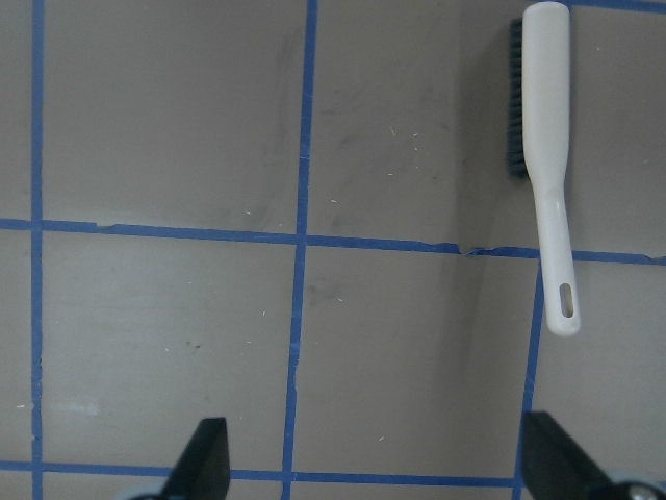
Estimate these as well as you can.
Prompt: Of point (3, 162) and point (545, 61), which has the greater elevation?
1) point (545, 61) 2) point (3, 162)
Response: 1) point (545, 61)

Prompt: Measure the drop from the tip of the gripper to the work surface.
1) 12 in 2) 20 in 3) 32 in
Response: 1) 12 in

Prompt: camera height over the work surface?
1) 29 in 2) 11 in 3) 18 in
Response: 3) 18 in

